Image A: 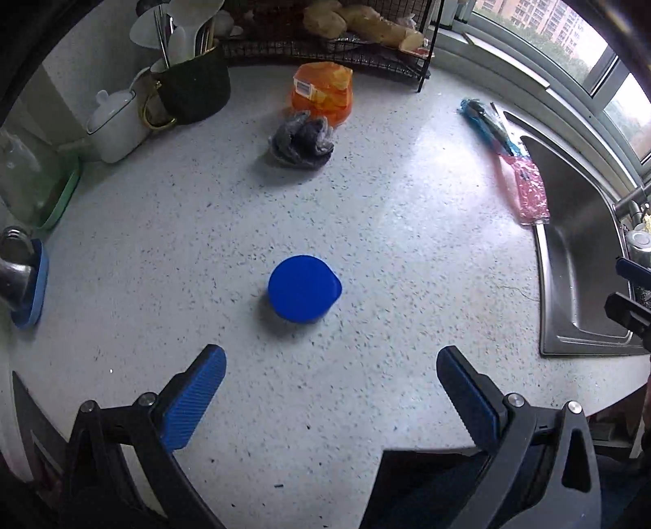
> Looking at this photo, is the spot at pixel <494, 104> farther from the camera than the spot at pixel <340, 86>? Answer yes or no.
yes
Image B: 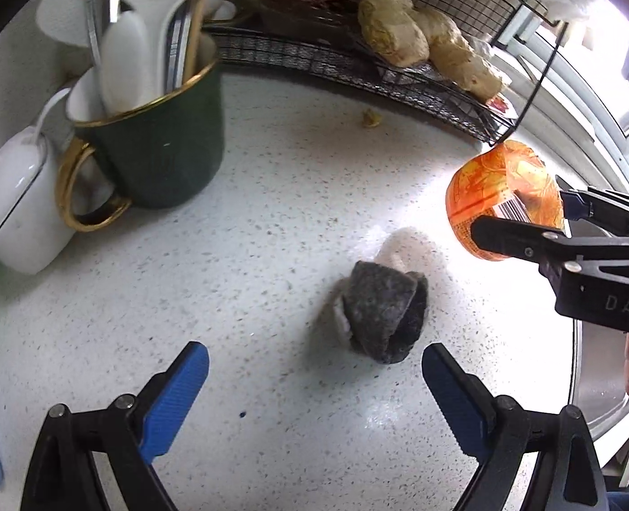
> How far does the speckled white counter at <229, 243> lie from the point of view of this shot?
17.6 cm
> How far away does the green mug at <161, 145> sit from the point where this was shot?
11.7 cm
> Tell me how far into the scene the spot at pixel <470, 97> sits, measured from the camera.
20.1 cm
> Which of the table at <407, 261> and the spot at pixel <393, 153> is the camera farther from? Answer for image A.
the spot at pixel <393, 153>
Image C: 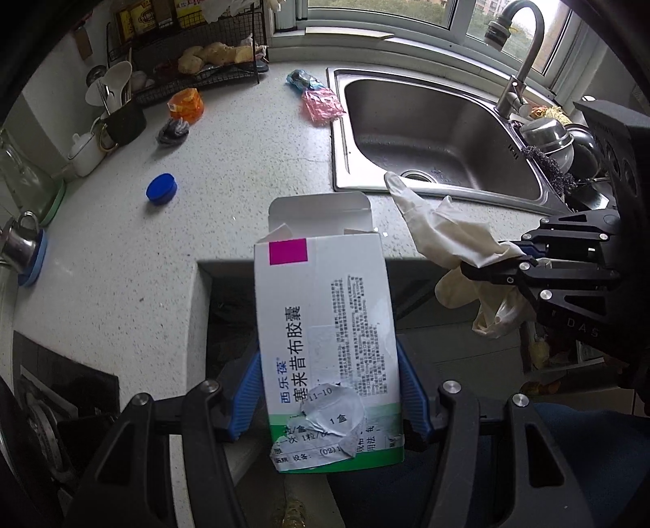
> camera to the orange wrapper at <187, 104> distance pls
29.5 cm
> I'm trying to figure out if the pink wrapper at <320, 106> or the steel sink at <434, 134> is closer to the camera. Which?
the pink wrapper
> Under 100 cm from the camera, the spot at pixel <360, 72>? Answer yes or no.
yes
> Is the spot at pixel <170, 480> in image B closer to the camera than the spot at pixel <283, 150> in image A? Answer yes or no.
yes
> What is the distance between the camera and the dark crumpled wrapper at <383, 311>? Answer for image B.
13.7 cm
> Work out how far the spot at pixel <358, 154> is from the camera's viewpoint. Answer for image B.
22.1 cm
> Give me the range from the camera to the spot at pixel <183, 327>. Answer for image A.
17.6 cm
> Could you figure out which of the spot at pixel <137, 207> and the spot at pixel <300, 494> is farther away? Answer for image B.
the spot at pixel <137, 207>
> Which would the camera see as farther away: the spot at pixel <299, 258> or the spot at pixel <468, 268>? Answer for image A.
the spot at pixel <468, 268>
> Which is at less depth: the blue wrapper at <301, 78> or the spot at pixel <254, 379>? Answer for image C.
the spot at pixel <254, 379>
